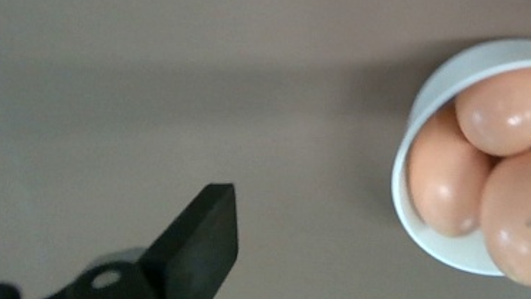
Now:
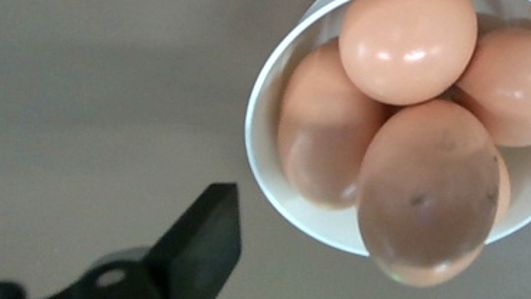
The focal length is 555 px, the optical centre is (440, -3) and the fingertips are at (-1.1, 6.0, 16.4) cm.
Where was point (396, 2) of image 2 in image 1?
[497, 83]
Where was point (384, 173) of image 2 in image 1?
[501, 207]
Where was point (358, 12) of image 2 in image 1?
[471, 92]
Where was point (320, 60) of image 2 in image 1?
[438, 126]
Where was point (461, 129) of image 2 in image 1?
out of view
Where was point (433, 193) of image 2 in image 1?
out of view
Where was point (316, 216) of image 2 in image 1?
[441, 243]
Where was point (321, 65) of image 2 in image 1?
[440, 129]
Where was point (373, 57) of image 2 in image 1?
[484, 124]
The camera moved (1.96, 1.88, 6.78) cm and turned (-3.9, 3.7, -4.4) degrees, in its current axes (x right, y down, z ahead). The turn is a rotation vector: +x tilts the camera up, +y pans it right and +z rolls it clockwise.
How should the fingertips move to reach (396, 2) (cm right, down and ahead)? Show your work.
Same point in image 1: (497, 83)
Lens distortion: small
Corrected for the turn = (497, 83) rotated by (3.9, -3.7, 4.4) degrees = (455, 47)
Parallax in x = 455 - 396 = 59 px
Pixels from centre = 455 - 440 = 15 px
Depth = (focal length · move right - pixels from centre · move ahead) / parallax = (555 · 1.96 - 15 · 6.78) / 59 = (1087.8 - 101.7) / 59 = 986.1 / 59 = 16.7 cm
Right of the camera = (x - centre x) · depth / focal length = (396 - 440) · 16.7 / 555 = -1.3 cm
Down from the camera = (y - centre y) · depth / focal length = (2 - (-3)) · 16.7 / 555 = 0.2 cm
From the fingertips = (right, down, depth) - fingertips = (-1.3, 0.2, 16.7) - (-1.1, 6.0, 16.4) = (-0.2, -5.8, 0.3) cm
Between the fingers? no
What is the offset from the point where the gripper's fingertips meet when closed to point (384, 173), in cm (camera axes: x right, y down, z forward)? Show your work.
Same point in image 1: (501, 207)
Lens distortion: small
Corrected for the turn = (501, 207) rotated by (3.9, -3.7, 4.4) degrees = (450, 167)
Parallax in x = 450 - 384 = 66 px
Pixels from centre = 450 - 440 = 10 px
Depth = (focal length · move right - pixels from centre · move ahead) / parallax = (555 · 1.96 - 10 · 6.78) / 66 = (1087.8 - 67.8) / 66 = 1020 / 66 = 15.5 cm
Right of the camera = (x - centre x) · depth / focal length = (384 - 440) · 15.5 / 555 = -1.6 cm
Down from the camera = (y - centre y) · depth / focal length = (173 - (-3)) · 15.5 / 555 = 4.9 cm
From the fingertips = (right, down, depth) - fingertips = (-1.6, 4.9, 15.5) - (-1.1, 6.0, 16.4) = (-0.5, -1.1, -0.9) cm
Between the fingers? maybe
